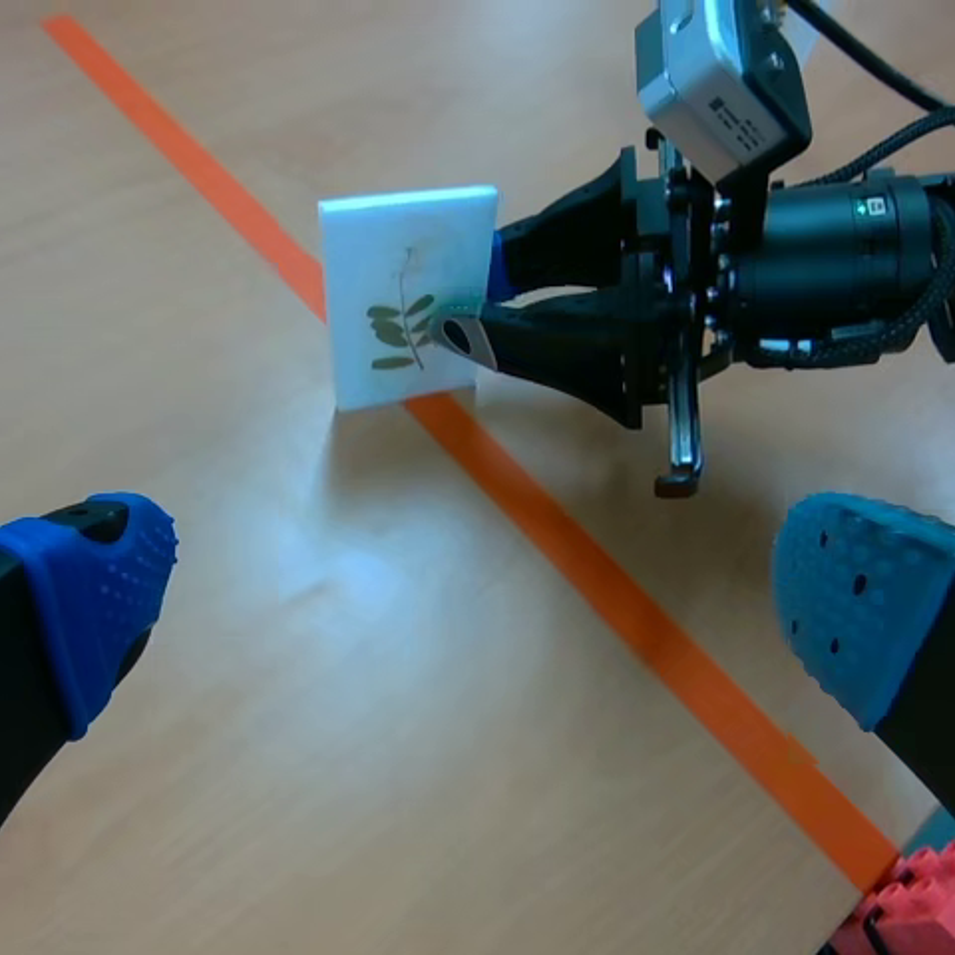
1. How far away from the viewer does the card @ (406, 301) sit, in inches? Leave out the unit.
11.0
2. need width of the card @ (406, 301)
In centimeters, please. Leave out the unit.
5.7
